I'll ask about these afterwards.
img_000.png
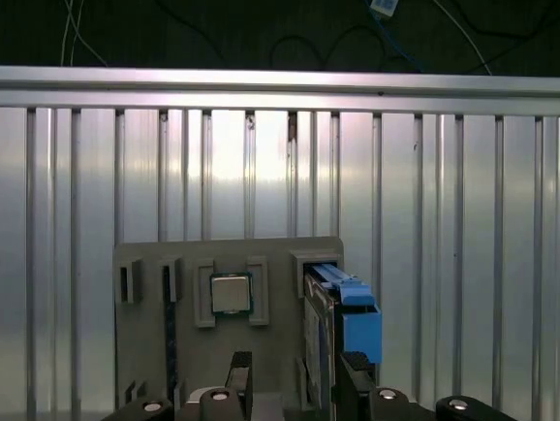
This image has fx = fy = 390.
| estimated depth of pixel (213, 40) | 1186mm |
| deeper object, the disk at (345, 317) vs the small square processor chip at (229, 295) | the small square processor chip |
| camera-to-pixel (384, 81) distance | 366mm |
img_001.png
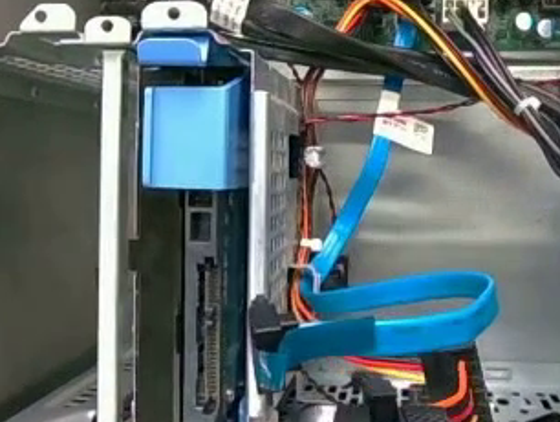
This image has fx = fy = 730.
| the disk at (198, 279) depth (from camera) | 195mm |
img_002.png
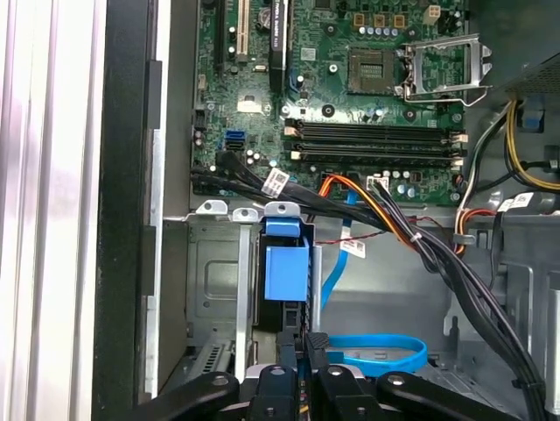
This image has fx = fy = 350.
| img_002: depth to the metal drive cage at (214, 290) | 324mm |
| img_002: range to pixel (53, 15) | 332mm |
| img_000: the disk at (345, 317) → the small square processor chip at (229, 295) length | 157mm |
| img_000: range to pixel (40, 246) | 346mm |
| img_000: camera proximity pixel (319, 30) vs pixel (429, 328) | pixel (429, 328) |
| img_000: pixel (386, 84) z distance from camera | 365mm |
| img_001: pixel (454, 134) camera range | 331mm |
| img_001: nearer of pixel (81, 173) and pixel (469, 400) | pixel (469, 400) |
